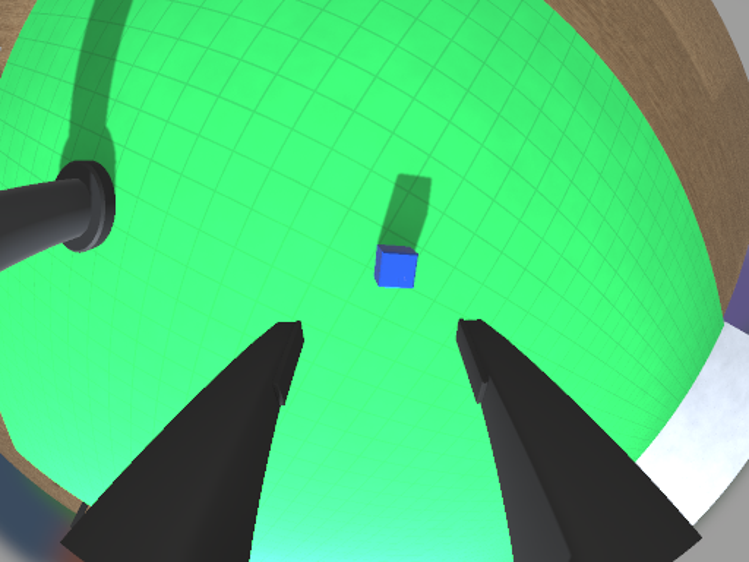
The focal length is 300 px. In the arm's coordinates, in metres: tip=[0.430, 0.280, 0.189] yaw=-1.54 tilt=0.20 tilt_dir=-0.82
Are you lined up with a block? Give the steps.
Block: at (395, 267)
Spot straight below the gripper: (353, 252)
Gap right in the image ≈ 0.030 m
Gap up in the image ≈ -0.007 m
Image right, in the arm's axes = (cos(yaw), sin(yaw)) = (cos(-1.54), sin(-1.54)) = (0.031, -1.000)
Image up, in the arm's axes = (-sin(yaw), cos(yaw)) = (1.000, 0.031)
Move = gap right × image right + gap up × image up = 0.030 × (0.031, -1.000) + (-0.007) × (1.000, 0.031) = (-0.006, -0.030) m
Goal = tip + move = (0.430, 0.280) + (-0.006, -0.030) = (0.424, 0.250) m
Distance to move = √((-0.006)² + (-0.030)²) = 0.031 m
Lined up (within 0.02 m)? 0.031 ≥ 0.02, so no
